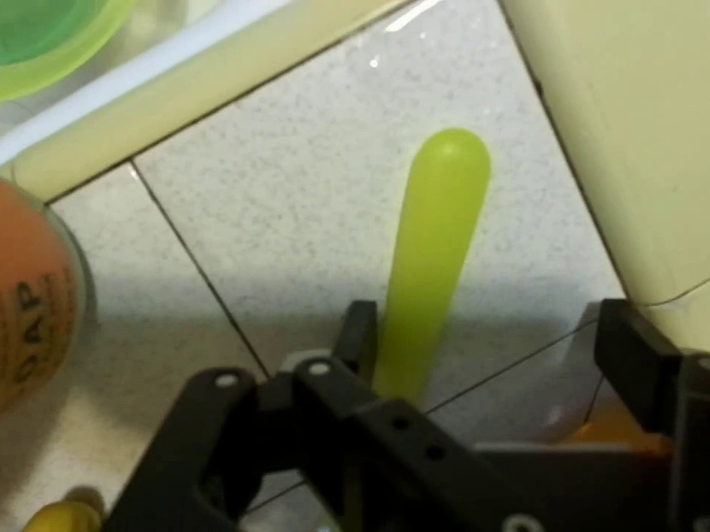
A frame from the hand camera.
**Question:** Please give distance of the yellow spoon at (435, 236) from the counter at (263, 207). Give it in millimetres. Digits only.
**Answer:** 49

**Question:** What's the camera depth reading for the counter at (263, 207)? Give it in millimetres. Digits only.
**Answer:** 153

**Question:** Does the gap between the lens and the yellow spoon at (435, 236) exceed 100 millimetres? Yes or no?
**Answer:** Yes

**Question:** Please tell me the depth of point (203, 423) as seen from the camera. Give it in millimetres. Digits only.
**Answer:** 101

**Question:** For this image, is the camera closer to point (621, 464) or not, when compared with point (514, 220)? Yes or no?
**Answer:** Yes

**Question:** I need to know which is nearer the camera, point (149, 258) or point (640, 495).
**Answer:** point (640, 495)

